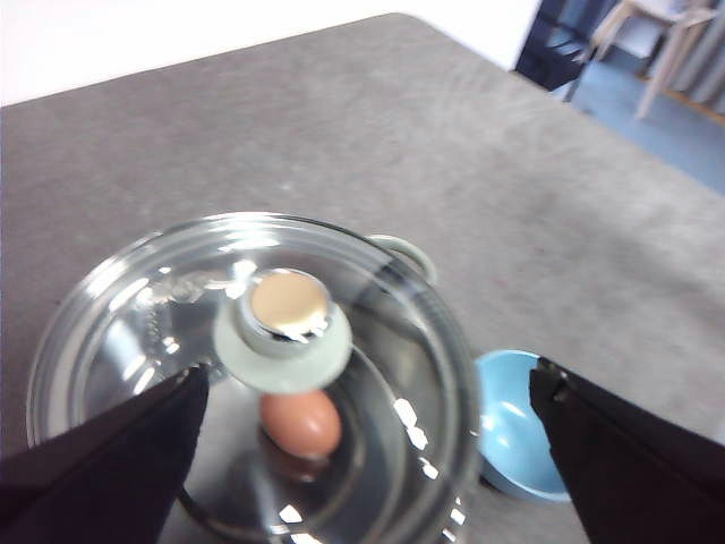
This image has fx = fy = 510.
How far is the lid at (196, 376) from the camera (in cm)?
27.8
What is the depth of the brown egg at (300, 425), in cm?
33.6
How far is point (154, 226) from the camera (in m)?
0.515
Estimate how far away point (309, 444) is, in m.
0.331
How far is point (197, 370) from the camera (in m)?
0.125
